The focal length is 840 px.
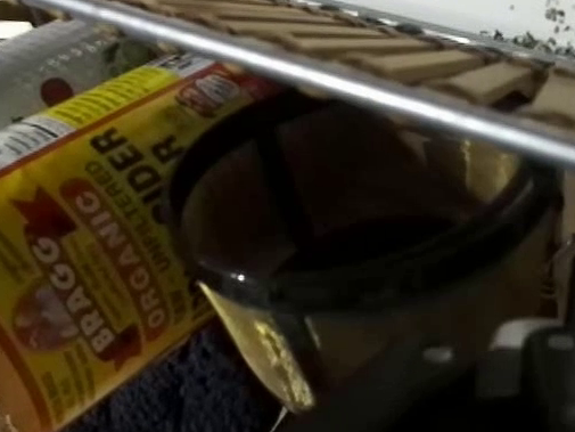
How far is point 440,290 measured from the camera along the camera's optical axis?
0.165m

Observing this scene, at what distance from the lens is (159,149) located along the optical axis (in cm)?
24.9

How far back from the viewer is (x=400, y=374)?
11.5cm

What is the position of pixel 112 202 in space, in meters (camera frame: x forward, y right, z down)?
(0.239, -0.045, -0.004)

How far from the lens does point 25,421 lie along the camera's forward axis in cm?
21.7

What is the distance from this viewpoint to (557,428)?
9.6cm

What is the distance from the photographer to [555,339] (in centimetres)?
12.2

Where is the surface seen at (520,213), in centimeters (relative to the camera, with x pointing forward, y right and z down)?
(16.6, 4.7, 0.0)

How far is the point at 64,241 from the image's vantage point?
23.1 centimetres

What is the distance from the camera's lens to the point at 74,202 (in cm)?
23.6

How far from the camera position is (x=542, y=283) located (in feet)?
0.583

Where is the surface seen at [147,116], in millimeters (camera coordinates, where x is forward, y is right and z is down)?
(256, -39, -29)
